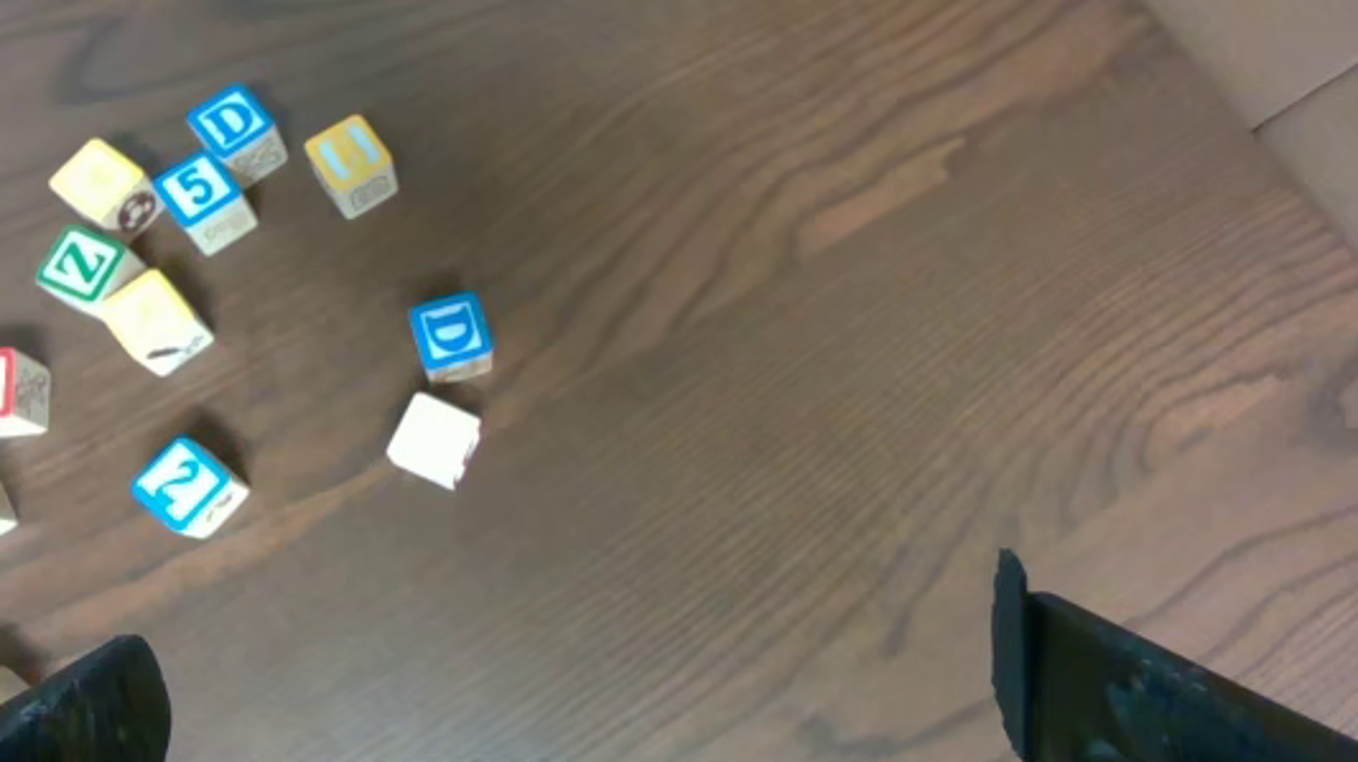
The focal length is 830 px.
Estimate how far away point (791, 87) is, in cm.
45.5
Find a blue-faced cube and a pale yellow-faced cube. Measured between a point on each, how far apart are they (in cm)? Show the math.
Blue-faced cube: at (189, 488), depth: about 34.3 cm
Pale yellow-faced cube: at (103, 184), depth: about 37.7 cm
Offset across the image: about 14.6 cm
Depth offset = 37.7 - 34.3 = 3.4 cm
Distance = sqrt(offset across the image^2 + depth offset^2) = sqrt(14.6^2 + 3.4^2) = 15.0 cm
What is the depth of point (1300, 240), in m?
0.450
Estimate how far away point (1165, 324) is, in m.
0.431
